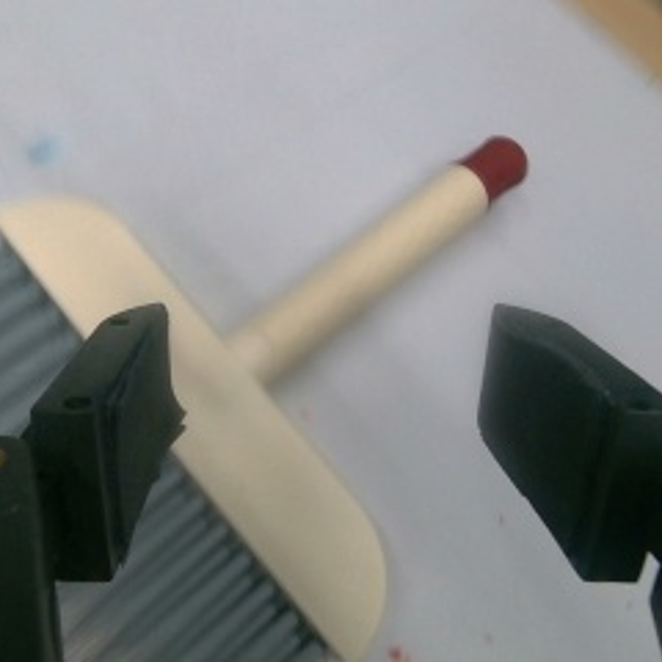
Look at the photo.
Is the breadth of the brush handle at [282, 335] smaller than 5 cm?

yes

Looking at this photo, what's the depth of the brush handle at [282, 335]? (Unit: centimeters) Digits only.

19.8

